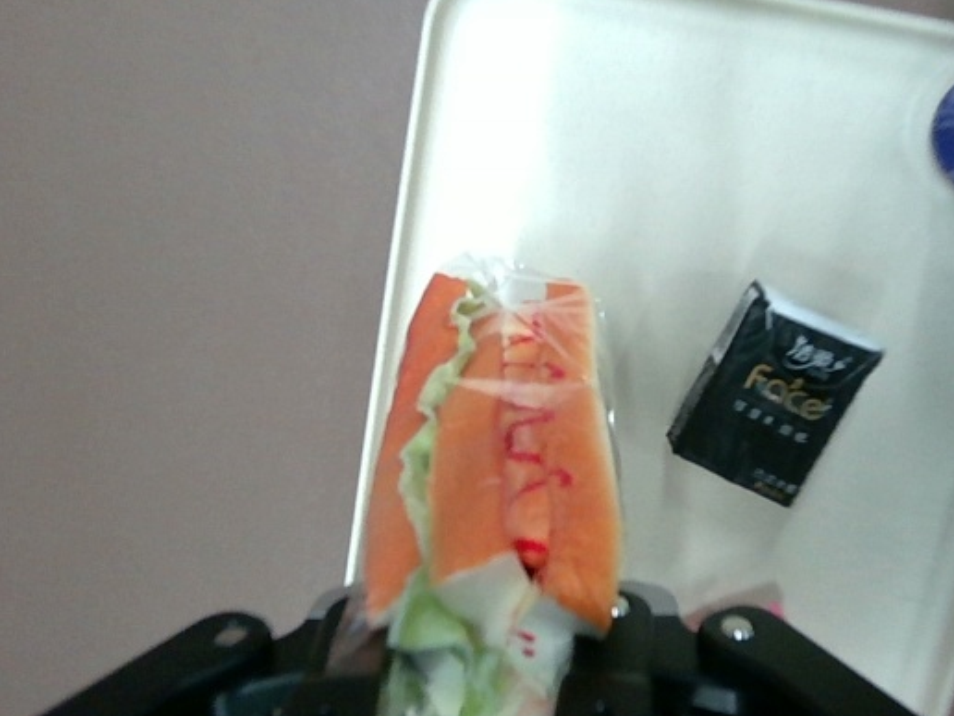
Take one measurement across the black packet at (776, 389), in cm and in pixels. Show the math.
True span ≈ 7.0 cm
Endpoints: (726, 480), (815, 320)
Span in pixels = √((815 - 726)² + (480 - 320)²) = 183 px
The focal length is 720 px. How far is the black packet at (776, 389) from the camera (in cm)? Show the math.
Distance from the camera = focal length · true span / span in pixels = 720 · 7.0 / 183 = 27.5 cm
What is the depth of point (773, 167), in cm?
28.0
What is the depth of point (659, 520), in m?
0.307
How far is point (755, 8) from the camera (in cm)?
27.0
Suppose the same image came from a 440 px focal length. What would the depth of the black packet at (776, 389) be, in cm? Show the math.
Distance from the camera = focal length · true span / span in pixels = 440 · 7.0 / 183 = 16.8 cm
